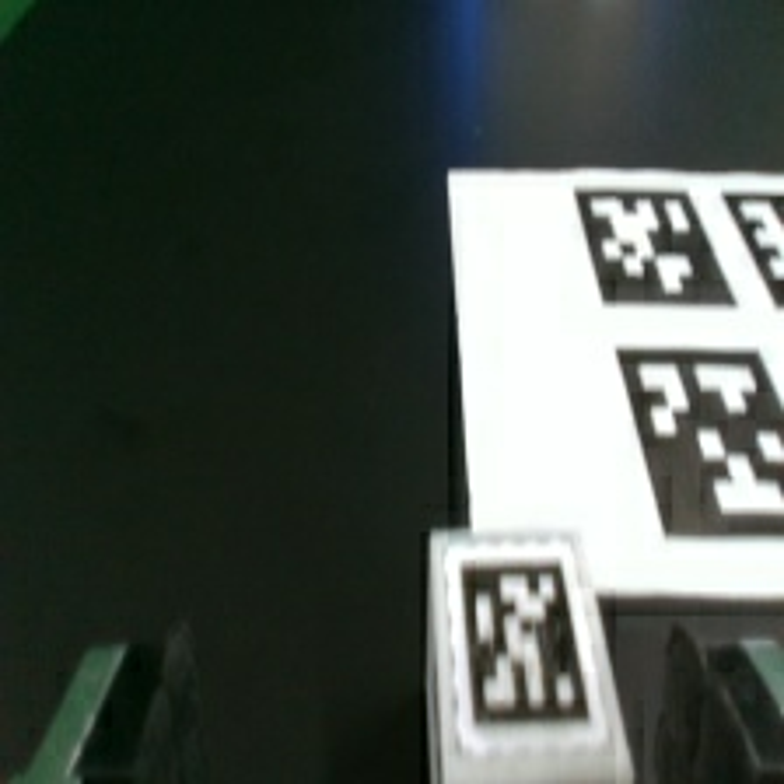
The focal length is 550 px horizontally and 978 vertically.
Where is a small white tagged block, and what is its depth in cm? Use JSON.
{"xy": [519, 691], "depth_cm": 9.5}
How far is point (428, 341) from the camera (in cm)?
18.9
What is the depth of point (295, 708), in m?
0.13
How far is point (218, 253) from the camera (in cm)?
21.4
